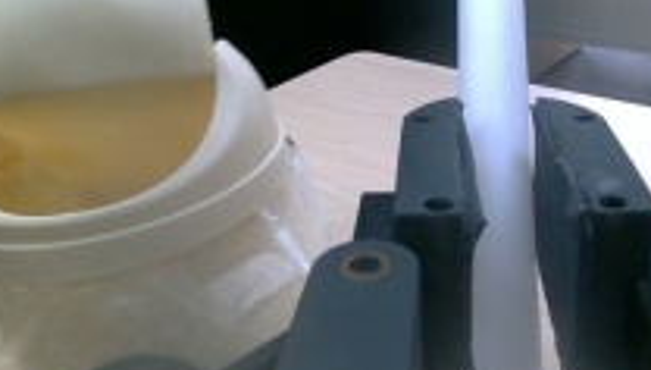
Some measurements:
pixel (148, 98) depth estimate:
11 in.
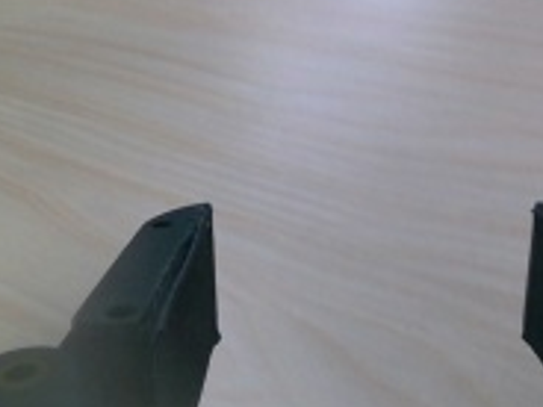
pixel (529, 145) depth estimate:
9 in.
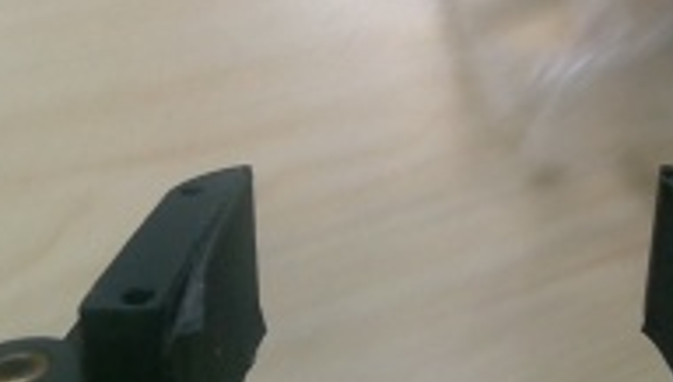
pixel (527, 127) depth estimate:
8 in.
